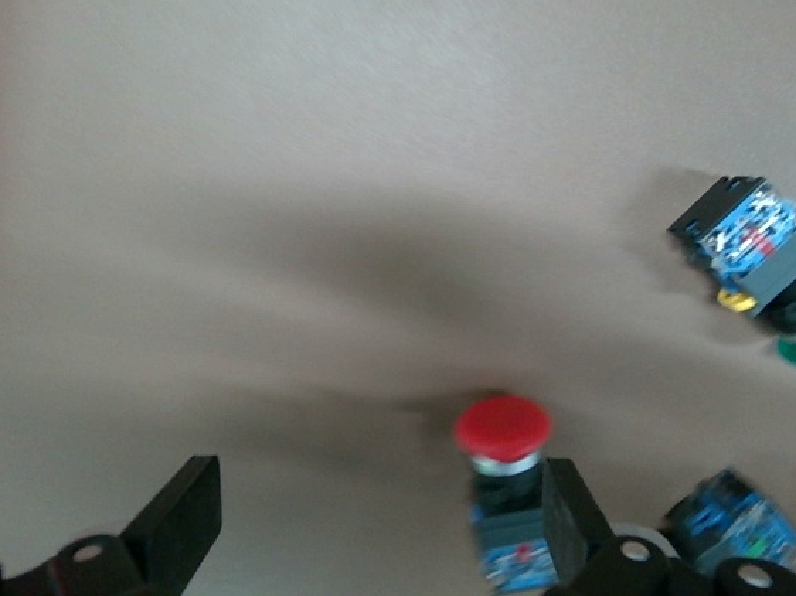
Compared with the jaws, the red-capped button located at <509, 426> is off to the right.
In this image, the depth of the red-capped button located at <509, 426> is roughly 22.1 cm.
